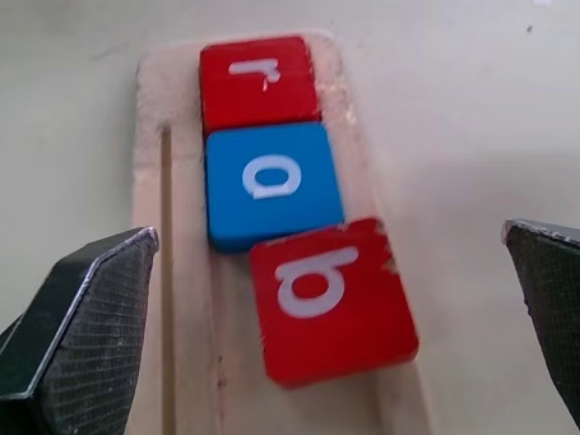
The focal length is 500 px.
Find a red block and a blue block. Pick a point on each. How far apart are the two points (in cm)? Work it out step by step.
Red block: pixel (332, 297), depth ≈ 10.4 cm
Blue block: pixel (272, 180), depth ≈ 12.3 cm
Gap across the image ≈ 2.8 cm
Depth gap = 12.3 − 10.4 = 1.9 cm
Distance = √(gap across the image² + depth gap²) = √(2.8² + 1.9²) = 3.4 cm
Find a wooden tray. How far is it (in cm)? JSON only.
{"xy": [176, 325], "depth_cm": 10.8}
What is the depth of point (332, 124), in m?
0.14
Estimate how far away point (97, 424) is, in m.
0.07
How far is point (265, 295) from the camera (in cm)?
10.4
